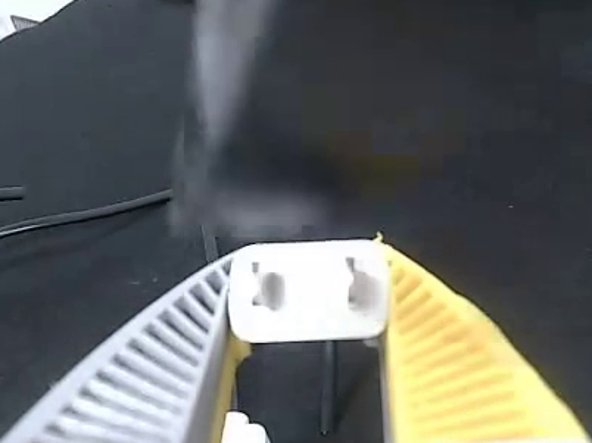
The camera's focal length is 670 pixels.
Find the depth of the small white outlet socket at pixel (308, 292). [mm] 105 mm.
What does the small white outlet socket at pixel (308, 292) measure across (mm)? 15 mm.
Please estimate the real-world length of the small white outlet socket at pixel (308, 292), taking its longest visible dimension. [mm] 26 mm.
